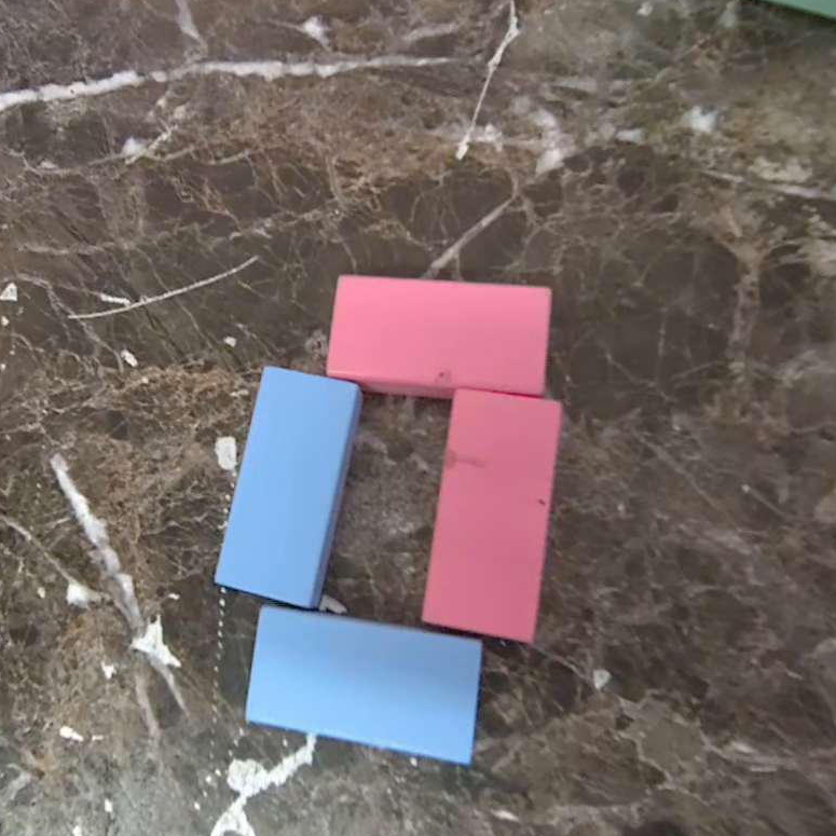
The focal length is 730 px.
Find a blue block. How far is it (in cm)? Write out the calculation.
Position in the image: (367, 683)
Edges: (252, 665), (476, 702)
Size in pixels = sqrt((476 - 252)^2 + (702 - 665)^2) = 227 px
Real size: about 6.0 cm
Depth = focal length * real size / size in pixels = 730 * 6.0 / 227 = 19.3 cm
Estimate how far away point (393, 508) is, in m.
0.21
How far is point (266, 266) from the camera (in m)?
0.23
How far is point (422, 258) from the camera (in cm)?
22.5
